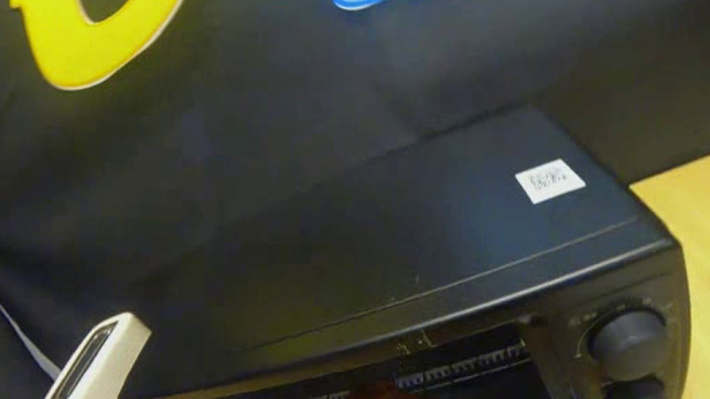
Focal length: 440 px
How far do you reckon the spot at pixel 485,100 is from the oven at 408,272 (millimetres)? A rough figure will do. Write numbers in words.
Three hundred fifty millimetres
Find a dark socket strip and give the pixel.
Not in frame
